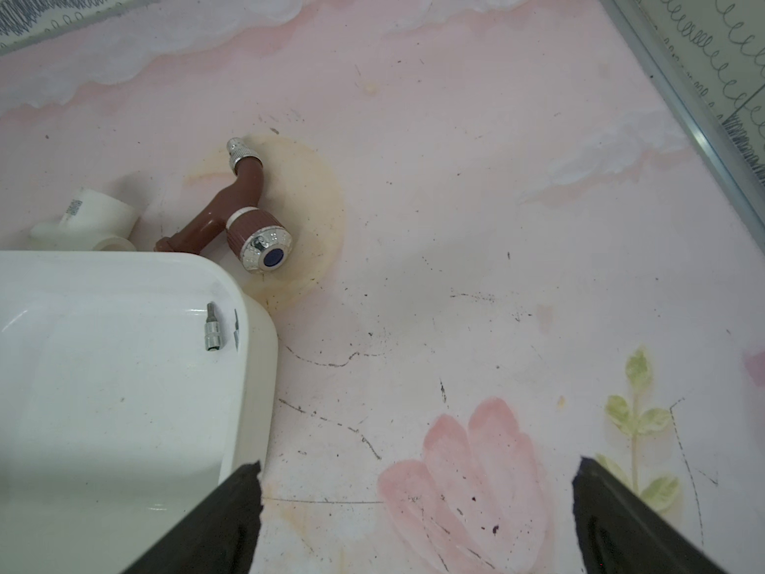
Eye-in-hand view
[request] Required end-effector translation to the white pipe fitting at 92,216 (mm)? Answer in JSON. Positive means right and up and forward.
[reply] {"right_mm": -233, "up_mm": 25, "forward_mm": 171}
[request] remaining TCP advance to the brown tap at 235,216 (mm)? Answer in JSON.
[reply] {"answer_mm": 165}
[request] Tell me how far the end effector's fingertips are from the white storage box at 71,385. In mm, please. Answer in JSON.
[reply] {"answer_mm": 290}
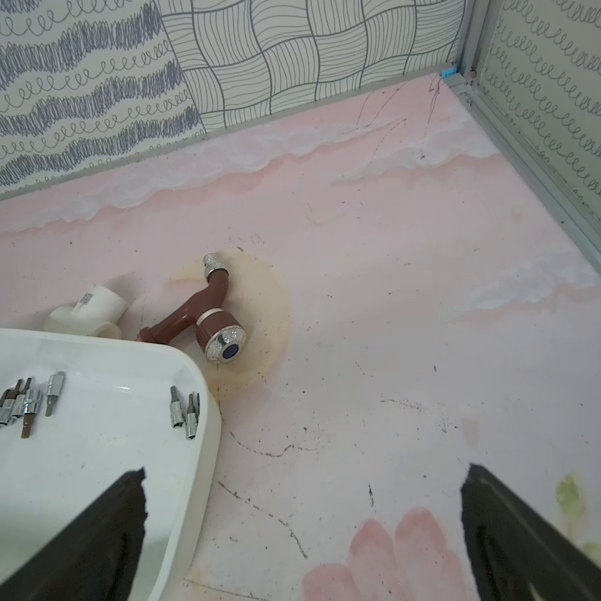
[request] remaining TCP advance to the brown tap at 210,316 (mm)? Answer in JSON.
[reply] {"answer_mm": 188}
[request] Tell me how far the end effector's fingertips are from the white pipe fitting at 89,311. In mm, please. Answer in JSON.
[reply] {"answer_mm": 289}
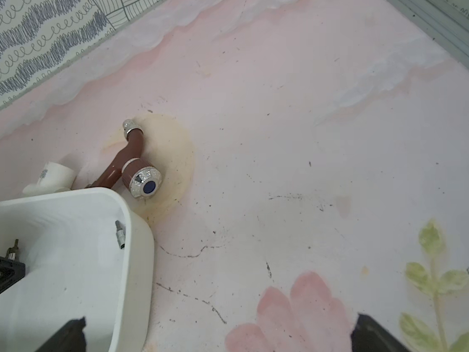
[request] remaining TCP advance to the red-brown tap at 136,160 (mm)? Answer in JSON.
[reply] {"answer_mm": 223}
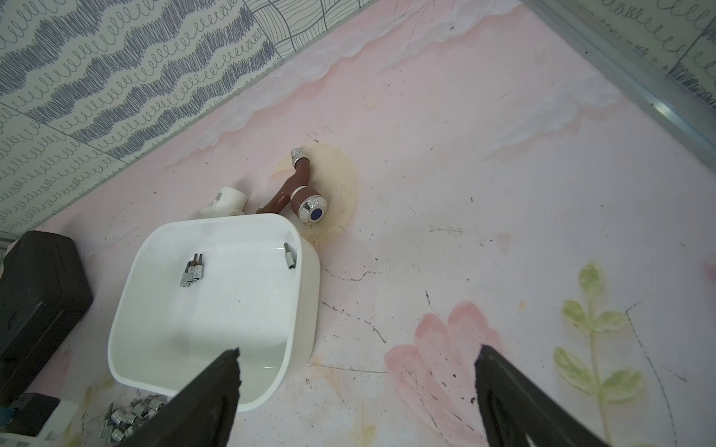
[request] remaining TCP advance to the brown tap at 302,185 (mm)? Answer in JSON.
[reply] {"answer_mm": 239}
